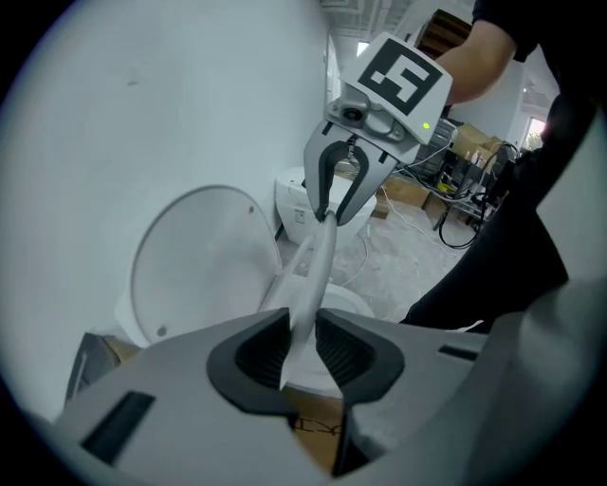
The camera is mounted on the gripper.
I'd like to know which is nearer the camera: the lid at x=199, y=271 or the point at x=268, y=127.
the lid at x=199, y=271
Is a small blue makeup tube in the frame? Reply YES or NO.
NO
